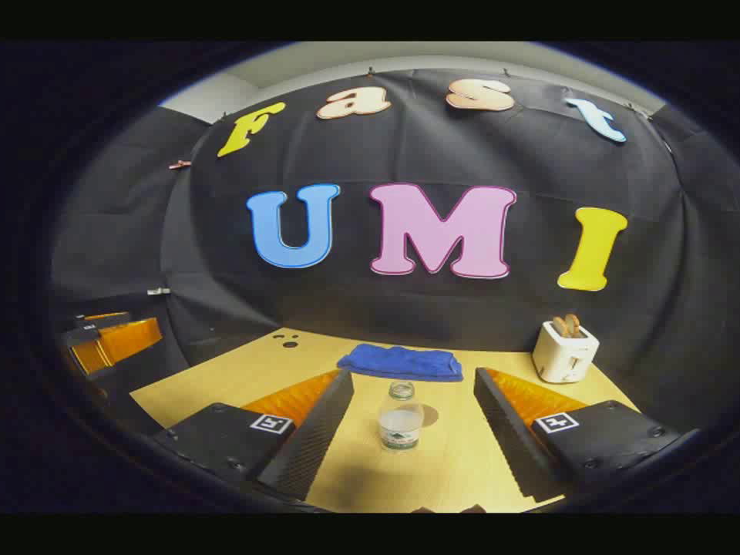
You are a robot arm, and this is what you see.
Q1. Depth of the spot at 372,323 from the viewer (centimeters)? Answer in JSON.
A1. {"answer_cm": 76.6}

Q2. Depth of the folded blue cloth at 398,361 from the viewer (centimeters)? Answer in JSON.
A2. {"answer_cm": 66.7}

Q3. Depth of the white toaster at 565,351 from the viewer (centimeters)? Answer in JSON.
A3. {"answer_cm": 40.9}

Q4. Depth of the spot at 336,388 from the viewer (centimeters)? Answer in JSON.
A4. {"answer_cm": 11.8}

